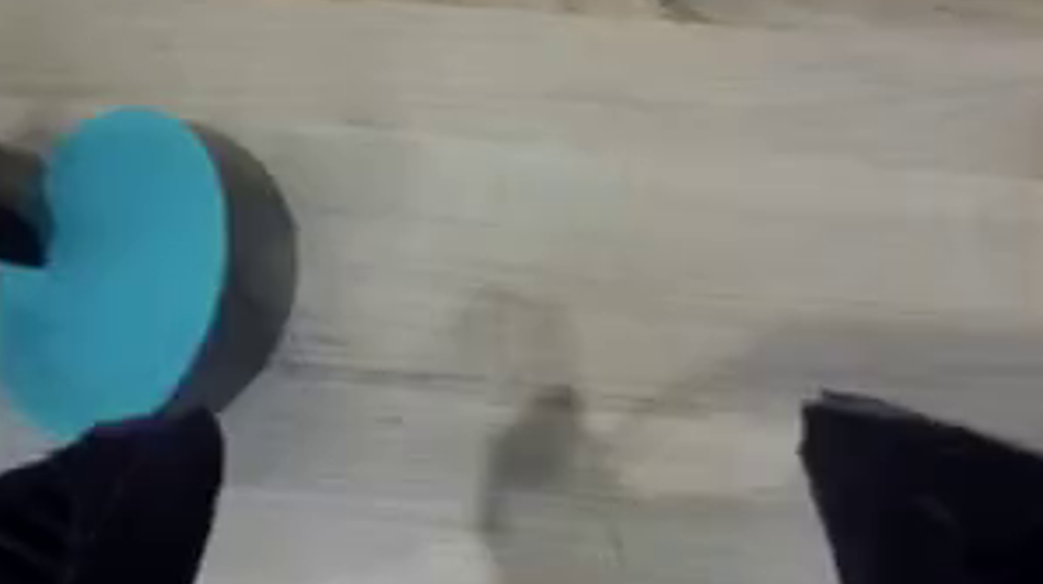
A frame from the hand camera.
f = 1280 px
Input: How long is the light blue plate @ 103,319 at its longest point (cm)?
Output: The length of the light blue plate @ 103,319 is about 11.4 cm.
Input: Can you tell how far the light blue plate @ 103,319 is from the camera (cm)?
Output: The depth of the light blue plate @ 103,319 is 43.4 cm.
